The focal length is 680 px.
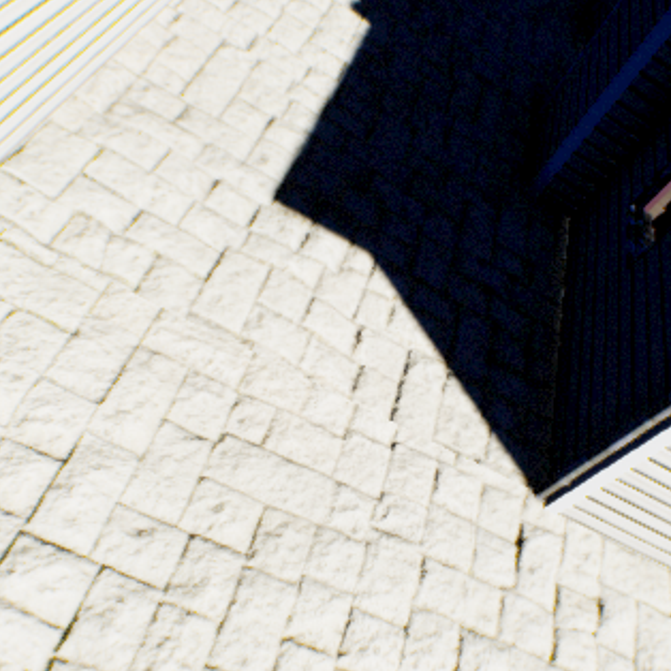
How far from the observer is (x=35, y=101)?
5391 millimetres

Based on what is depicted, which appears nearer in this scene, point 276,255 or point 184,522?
point 184,522

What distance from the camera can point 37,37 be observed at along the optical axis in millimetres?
5004

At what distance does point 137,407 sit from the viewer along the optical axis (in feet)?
14.8

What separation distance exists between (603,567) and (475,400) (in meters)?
1.71

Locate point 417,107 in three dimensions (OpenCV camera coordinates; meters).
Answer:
(0.98, -2.54, 8.18)

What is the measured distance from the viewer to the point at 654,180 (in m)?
6.50

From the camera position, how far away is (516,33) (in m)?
10.6

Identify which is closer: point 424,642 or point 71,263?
point 424,642

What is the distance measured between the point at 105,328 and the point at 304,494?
1.75m

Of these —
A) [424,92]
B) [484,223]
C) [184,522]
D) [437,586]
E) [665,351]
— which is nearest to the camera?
[184,522]

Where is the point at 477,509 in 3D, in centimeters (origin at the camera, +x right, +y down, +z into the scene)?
(110, 135, 506)

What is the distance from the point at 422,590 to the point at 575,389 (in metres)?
2.43

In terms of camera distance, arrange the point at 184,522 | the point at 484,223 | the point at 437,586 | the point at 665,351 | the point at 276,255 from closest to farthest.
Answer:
the point at 184,522 → the point at 437,586 → the point at 665,351 → the point at 276,255 → the point at 484,223

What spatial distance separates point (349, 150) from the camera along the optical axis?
714 cm

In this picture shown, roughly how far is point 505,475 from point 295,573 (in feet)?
6.71

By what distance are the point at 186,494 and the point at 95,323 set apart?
1356 mm

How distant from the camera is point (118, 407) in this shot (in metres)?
4.45

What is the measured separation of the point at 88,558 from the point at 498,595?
9.08 ft

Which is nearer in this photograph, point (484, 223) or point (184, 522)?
point (184, 522)

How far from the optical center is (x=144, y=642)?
364 centimetres

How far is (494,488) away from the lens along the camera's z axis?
5.25 meters

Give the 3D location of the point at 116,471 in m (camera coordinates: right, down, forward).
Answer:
(-1.32, 0.85, 4.18)
